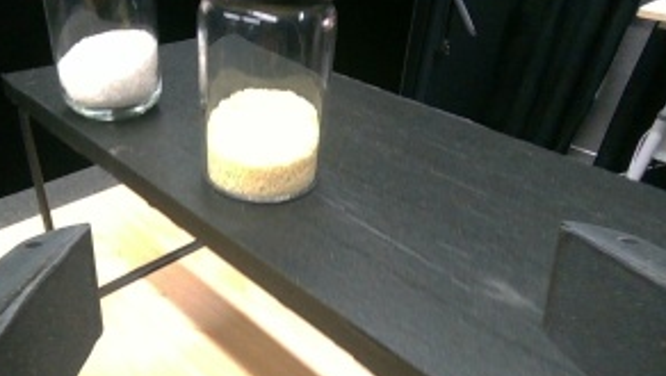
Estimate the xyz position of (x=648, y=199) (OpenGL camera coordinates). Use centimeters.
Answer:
(14.6, -0.6, -24.8)

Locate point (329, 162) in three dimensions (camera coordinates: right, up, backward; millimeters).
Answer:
(-2, 12, -249)

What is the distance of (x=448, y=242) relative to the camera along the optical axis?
0.199 m

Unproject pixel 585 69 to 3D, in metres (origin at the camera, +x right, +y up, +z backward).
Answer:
(1.057, 0.500, -2.253)

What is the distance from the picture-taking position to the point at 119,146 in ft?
0.796

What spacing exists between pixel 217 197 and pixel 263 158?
1.08 inches

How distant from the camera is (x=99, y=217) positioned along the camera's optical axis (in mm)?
528

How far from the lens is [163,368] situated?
368 millimetres

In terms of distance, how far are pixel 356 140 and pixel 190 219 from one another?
0.361 feet

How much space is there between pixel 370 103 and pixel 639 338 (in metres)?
0.261

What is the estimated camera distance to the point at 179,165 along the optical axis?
0.764ft

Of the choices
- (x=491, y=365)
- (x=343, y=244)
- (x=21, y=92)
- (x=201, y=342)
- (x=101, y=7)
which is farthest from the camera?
(x=201, y=342)

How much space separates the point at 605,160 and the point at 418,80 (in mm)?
941

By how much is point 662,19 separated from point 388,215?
1547 mm

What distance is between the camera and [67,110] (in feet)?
0.914

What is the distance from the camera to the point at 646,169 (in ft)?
6.456

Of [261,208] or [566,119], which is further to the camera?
[566,119]

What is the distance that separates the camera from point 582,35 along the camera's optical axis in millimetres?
2178

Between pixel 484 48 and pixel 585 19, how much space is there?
390 millimetres

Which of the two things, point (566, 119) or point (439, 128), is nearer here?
point (439, 128)

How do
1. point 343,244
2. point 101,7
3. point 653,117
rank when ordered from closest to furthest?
point 343,244
point 101,7
point 653,117

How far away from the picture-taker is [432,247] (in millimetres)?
196

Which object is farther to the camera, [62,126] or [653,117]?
[653,117]
